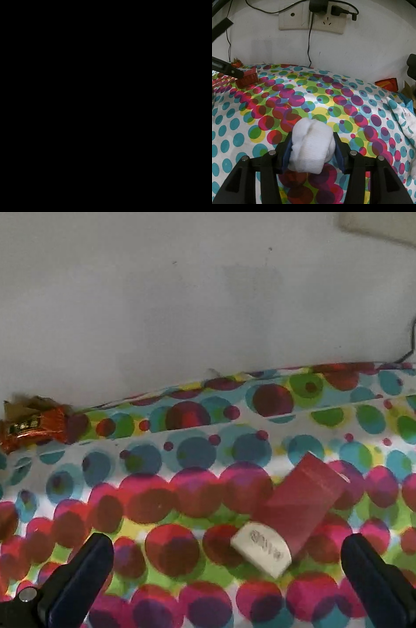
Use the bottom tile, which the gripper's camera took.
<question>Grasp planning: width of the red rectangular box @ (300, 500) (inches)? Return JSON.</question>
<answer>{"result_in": 1.1}</answer>
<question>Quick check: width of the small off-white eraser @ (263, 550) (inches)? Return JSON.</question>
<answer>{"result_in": 0.8}</answer>
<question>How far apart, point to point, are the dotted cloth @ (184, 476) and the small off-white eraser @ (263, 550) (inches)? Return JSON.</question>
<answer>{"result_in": 2.8}</answer>
